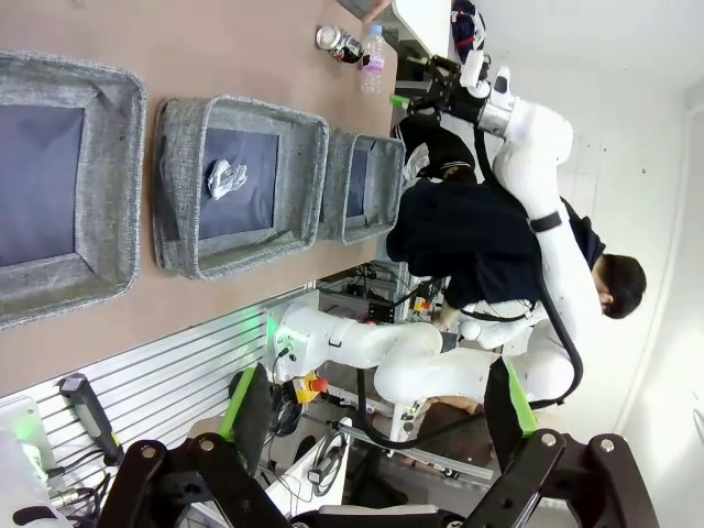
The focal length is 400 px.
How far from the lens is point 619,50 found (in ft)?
8.10

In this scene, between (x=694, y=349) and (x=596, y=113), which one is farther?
(x=596, y=113)

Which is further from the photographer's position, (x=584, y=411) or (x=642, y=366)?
(x=584, y=411)

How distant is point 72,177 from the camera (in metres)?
0.33

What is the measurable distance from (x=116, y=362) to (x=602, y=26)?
379.3 centimetres

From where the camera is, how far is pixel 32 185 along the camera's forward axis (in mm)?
293

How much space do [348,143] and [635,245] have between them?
3253mm

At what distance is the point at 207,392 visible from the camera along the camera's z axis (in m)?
0.81

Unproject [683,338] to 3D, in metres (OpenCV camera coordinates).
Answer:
(2.484, 0.515, 2.257)

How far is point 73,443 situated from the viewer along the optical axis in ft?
1.60

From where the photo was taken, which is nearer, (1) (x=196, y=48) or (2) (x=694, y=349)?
(1) (x=196, y=48)

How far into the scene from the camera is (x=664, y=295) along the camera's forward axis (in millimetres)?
2716

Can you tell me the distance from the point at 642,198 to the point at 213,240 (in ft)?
11.61

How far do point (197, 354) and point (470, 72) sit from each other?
0.74 meters

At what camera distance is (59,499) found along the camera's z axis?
0.42 metres

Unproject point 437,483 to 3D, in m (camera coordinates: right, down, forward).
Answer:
(0.772, 2.032, 3.378)

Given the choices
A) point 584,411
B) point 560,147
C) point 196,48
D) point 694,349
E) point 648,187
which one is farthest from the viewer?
point 584,411

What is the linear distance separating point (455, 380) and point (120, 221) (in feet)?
2.29

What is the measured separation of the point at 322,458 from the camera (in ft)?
3.75

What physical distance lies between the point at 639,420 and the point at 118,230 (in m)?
3.67

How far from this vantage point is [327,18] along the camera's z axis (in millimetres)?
680

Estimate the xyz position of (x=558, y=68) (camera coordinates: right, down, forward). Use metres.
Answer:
(1.772, -1.768, 2.869)

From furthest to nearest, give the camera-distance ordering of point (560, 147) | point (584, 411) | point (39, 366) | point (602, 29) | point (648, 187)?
point (584, 411), point (648, 187), point (602, 29), point (560, 147), point (39, 366)
